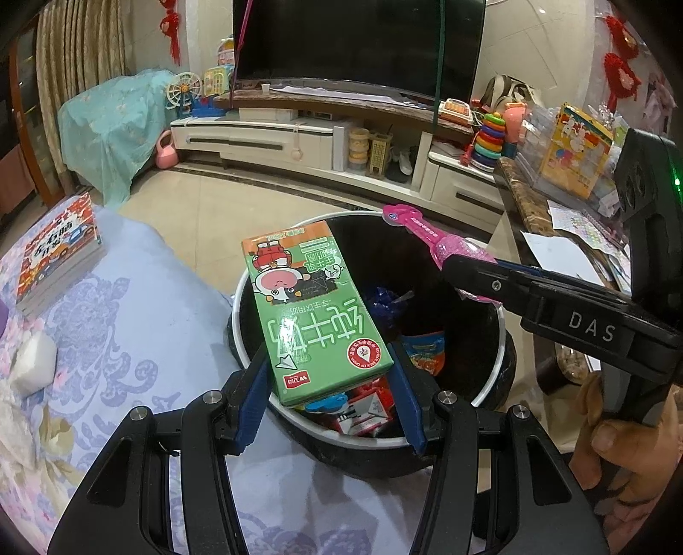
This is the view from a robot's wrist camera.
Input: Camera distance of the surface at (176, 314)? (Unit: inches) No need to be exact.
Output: ~7 in
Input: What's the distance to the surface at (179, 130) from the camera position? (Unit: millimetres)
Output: ~1303 mm
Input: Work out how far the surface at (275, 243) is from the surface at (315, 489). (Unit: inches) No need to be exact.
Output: ~6 in
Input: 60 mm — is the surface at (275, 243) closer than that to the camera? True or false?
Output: false
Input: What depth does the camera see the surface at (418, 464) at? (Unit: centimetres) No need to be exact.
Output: ~12 cm
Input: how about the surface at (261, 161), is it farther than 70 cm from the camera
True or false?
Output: true
